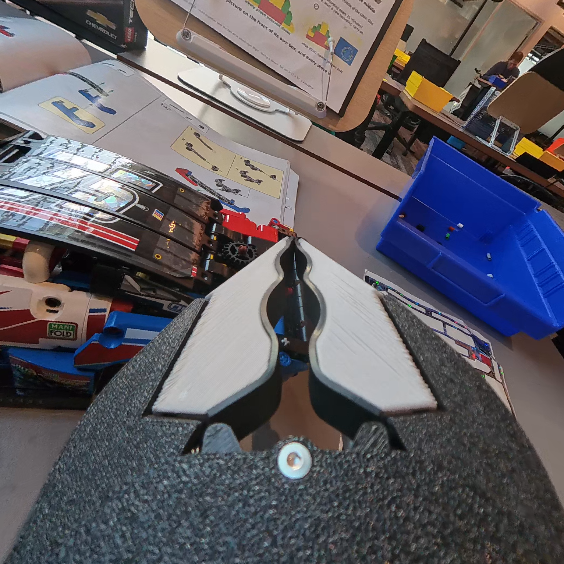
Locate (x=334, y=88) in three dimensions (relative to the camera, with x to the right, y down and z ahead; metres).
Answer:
(0.078, -0.282, 0.416)

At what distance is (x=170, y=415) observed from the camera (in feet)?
0.21

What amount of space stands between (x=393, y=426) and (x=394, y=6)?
1.829ft

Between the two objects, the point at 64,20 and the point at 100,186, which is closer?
the point at 100,186

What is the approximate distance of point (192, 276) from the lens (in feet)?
0.46

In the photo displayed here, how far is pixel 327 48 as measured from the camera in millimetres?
402

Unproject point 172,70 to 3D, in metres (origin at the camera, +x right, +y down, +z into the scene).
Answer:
(-0.176, -0.346, 0.478)

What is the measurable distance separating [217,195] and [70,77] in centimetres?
16.5

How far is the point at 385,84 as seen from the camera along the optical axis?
4.763 feet

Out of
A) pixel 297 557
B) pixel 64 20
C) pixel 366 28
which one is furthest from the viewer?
pixel 64 20

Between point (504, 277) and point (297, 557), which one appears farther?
point (504, 277)

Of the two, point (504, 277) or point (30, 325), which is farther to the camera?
point (504, 277)

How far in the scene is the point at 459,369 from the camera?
7.1cm

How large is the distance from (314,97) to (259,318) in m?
0.42

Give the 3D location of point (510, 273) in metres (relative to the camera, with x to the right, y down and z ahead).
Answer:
(0.330, -0.014, 0.407)

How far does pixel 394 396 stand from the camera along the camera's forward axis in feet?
0.22

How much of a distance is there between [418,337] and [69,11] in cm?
64.9

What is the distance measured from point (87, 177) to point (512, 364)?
0.40 metres

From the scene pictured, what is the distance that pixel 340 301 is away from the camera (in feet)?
0.31

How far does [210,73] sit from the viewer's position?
1.767ft

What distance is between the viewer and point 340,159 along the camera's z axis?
0.52m

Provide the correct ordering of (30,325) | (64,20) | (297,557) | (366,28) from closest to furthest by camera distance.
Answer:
(297,557)
(30,325)
(366,28)
(64,20)
